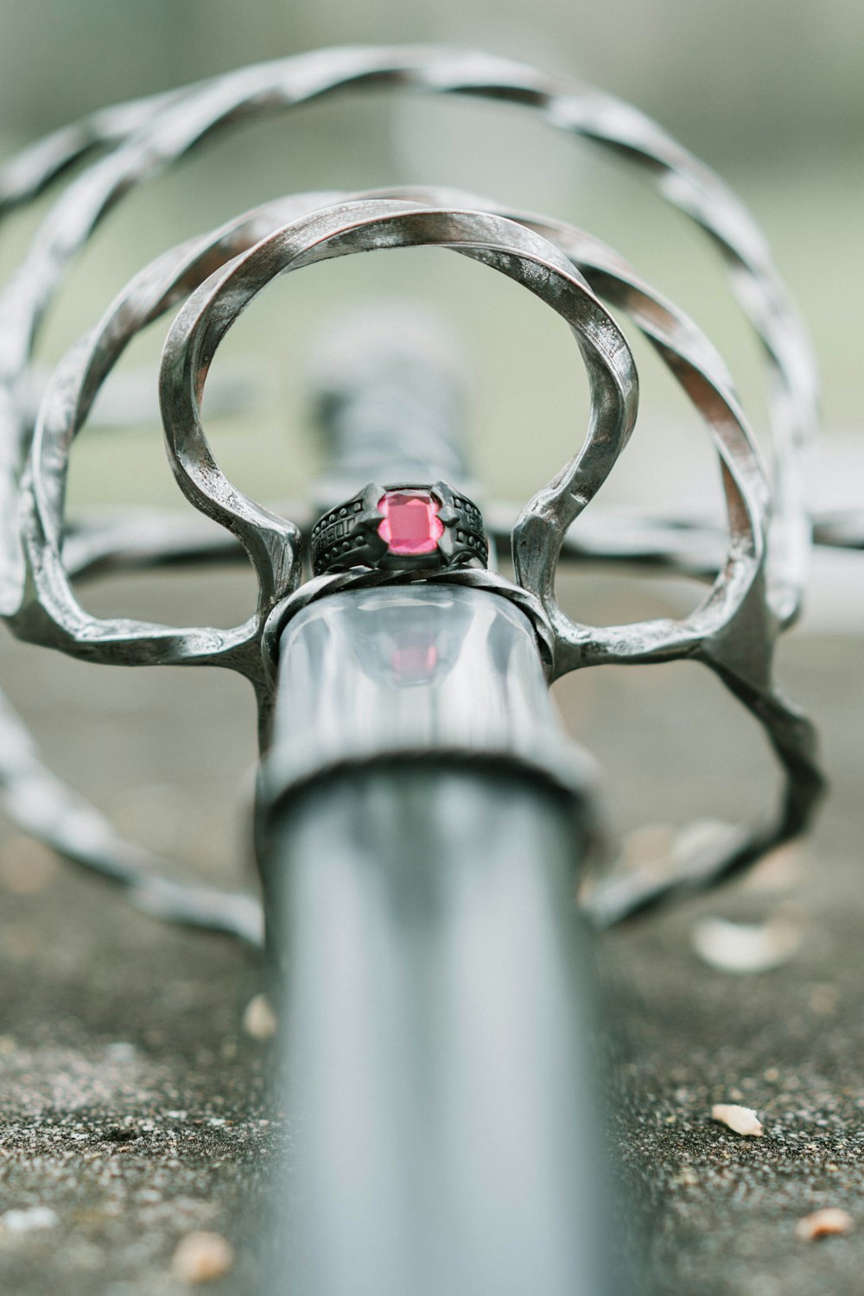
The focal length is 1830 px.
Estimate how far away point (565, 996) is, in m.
0.191
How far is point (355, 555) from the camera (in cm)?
22.3
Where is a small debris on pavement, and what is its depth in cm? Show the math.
Position in the image: (749, 943)
Endpoints: (693, 948), (802, 936)
Apparent span = sqrt((802 - 693)^2 + (948 - 936)^2) = 110 px
Physical span ≈ 2.0 cm
Distance = focal length * physical span / apparent span = 1830 * 2.0 / 110 = 33.3 cm
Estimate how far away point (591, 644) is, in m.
0.230
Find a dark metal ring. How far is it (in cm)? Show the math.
Position in the image: (401, 530)
Endpoints: (313, 536), (482, 525)
Apparent span = sqrt((482 - 313)^2 + (536 - 525)^2) = 169 px
Physical span ≈ 2.1 cm
Distance = focal length * physical span / apparent span = 1830 * 2.1 / 169 = 22.7 cm
